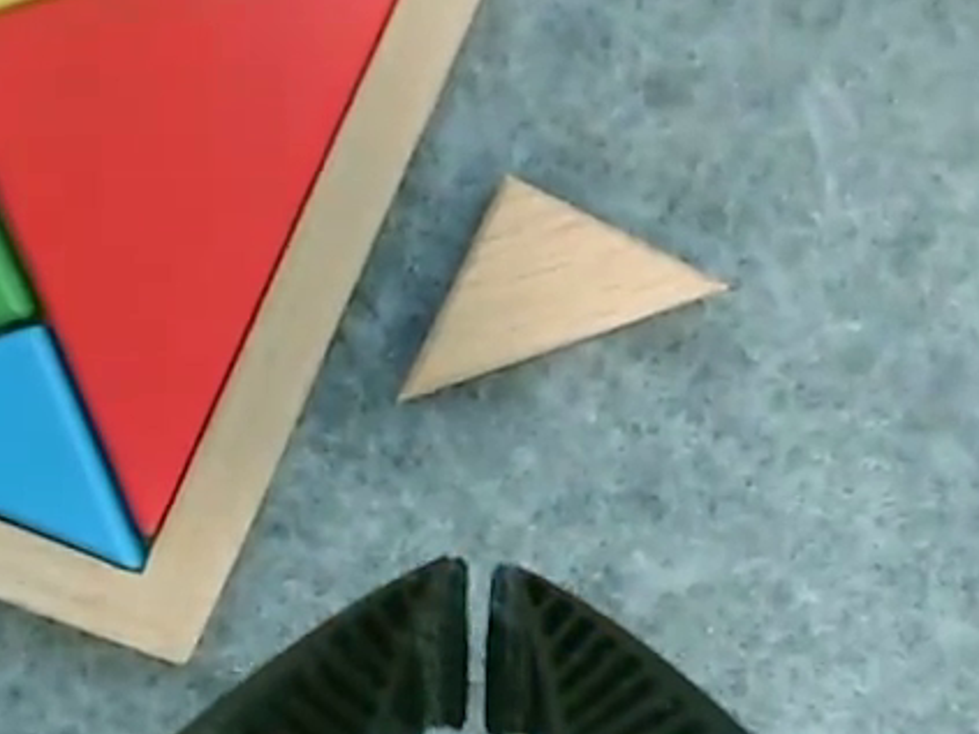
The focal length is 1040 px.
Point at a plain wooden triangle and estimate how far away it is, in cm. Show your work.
Pixel: (551, 279)
Edges: (507, 179), (564, 346)
Apparent size = sqrt((564 - 507)^2 + (346 - 179)^2) = 176 px
Actual size: about 2.4 cm
Depth = focal length * actual size / apparent size = 1040 * 2.4 / 176 = 14.2 cm
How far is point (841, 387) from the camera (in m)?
0.154
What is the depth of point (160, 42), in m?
0.135
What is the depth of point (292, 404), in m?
0.139
